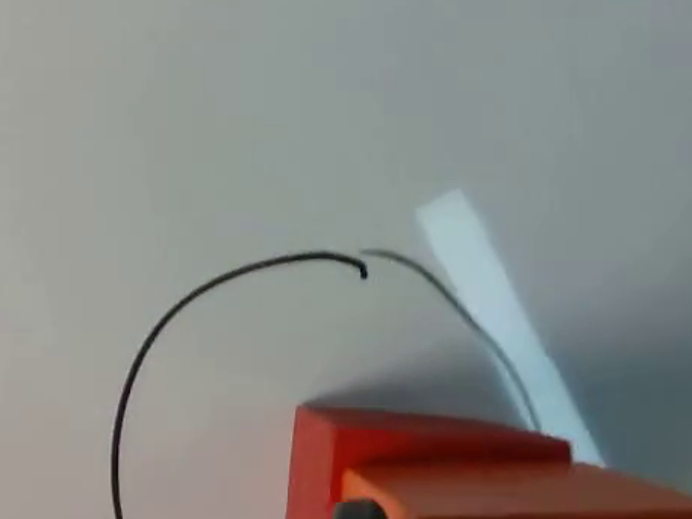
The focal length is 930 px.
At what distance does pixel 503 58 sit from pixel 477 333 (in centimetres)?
7.3

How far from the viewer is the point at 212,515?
8.94 inches

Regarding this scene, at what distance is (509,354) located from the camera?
24.5cm

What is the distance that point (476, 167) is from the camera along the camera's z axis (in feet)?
0.810

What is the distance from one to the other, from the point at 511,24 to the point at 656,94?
4.4 cm

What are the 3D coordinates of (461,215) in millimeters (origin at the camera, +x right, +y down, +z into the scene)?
(30, -11, 245)

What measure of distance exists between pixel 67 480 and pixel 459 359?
103 mm

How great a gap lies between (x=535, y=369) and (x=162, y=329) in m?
0.098

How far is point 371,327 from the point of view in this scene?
238mm

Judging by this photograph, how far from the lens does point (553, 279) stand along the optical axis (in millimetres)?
249

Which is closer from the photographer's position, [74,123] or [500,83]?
[74,123]

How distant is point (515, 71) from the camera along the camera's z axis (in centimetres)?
25.1

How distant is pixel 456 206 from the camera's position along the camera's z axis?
0.804ft

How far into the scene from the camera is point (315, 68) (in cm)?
24.0

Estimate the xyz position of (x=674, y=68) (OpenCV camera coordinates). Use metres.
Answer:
(0.089, -0.052, 0.260)

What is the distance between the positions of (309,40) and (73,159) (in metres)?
0.067

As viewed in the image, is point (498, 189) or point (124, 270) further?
point (498, 189)

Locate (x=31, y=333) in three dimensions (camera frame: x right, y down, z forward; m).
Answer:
(-0.076, 0.018, 0.223)

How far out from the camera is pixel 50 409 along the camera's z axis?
222mm

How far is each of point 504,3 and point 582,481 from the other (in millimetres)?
138
